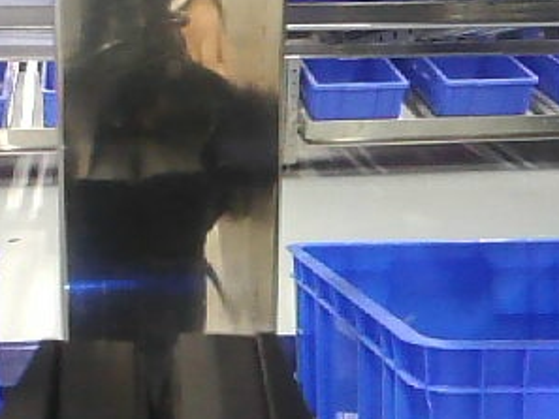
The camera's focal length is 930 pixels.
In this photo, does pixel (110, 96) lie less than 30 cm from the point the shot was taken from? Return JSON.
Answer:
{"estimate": true}
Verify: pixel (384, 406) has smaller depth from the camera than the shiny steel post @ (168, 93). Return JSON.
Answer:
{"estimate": false}
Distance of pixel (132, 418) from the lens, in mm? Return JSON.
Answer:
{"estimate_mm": 101}
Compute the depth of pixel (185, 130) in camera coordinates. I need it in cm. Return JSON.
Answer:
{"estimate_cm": 22.5}
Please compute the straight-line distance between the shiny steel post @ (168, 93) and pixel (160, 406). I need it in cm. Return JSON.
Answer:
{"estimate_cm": 13.4}
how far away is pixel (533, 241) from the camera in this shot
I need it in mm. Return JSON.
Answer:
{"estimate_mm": 986}
